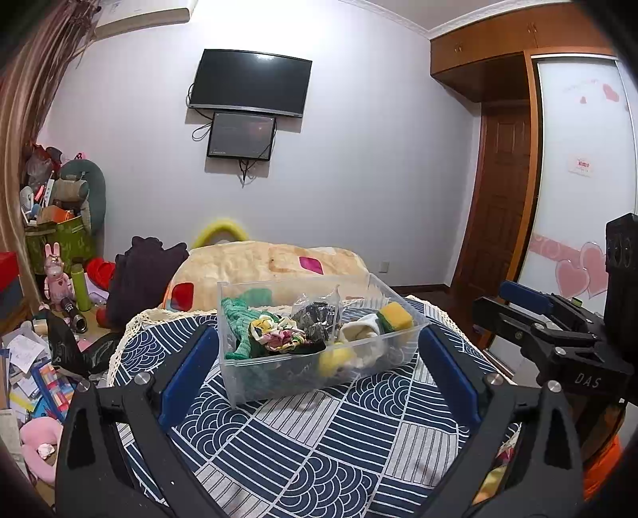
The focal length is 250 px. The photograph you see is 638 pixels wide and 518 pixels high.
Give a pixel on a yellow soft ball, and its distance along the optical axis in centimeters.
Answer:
(333, 361), 24.1 centimeters

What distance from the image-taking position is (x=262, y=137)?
1318mm

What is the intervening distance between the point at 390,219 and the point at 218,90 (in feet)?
5.109

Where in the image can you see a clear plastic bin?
(279, 379)

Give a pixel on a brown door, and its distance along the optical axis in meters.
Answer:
(503, 191), 1.656 meters

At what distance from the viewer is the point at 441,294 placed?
227.5 cm

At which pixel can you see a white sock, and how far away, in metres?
[361,329], 0.293 metres

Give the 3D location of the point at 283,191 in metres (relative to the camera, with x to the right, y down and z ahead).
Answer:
(-0.238, -0.432, 1.550)

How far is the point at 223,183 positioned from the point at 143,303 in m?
1.047

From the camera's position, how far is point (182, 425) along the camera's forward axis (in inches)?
7.08

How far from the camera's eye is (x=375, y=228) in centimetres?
186.8

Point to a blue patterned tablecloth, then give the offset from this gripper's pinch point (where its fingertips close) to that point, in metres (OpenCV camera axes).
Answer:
(303,438), offset (-0.016, 0.145, 0.065)

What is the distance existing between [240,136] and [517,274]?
180.4cm

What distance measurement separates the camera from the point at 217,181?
1.391 m

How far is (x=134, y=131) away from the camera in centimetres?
107.1

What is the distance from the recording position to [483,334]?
1.284 meters

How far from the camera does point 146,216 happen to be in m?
1.293

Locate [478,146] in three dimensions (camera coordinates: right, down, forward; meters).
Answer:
(1.570, -1.102, 1.876)

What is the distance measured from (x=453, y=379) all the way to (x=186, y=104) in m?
1.711

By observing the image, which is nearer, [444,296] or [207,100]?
[207,100]

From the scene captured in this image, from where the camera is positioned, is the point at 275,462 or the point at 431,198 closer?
the point at 275,462

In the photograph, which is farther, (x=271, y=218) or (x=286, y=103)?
(x=271, y=218)

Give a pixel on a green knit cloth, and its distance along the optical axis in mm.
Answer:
(239, 323), 246 mm
